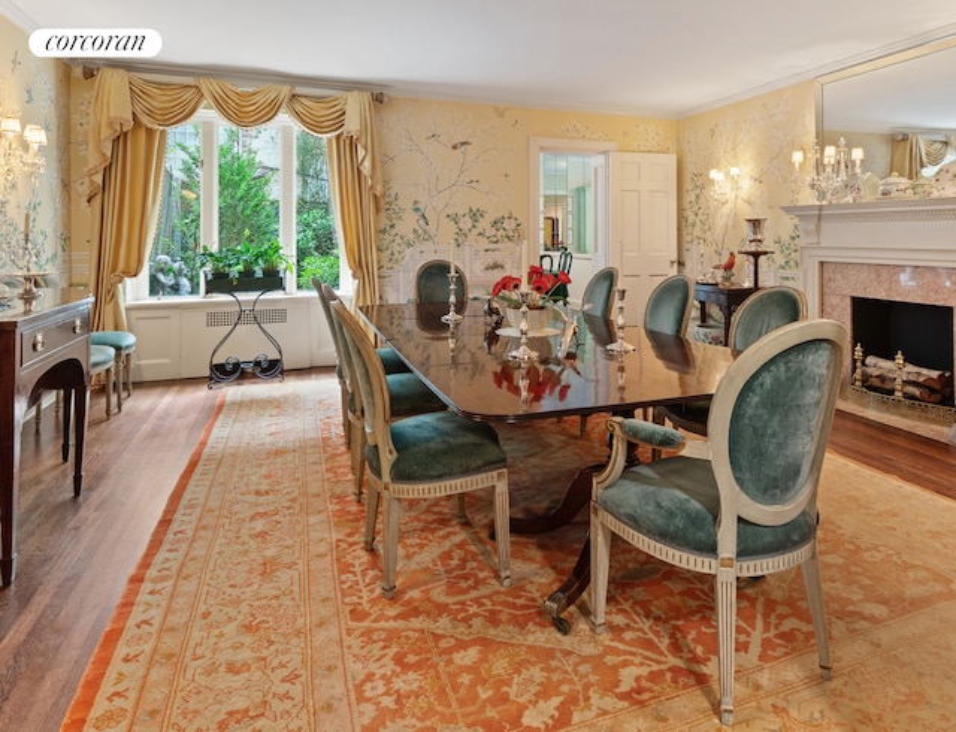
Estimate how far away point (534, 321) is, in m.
2.81
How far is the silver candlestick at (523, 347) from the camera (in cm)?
228.8
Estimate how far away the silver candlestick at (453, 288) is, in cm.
334.0
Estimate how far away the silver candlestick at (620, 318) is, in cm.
240.0
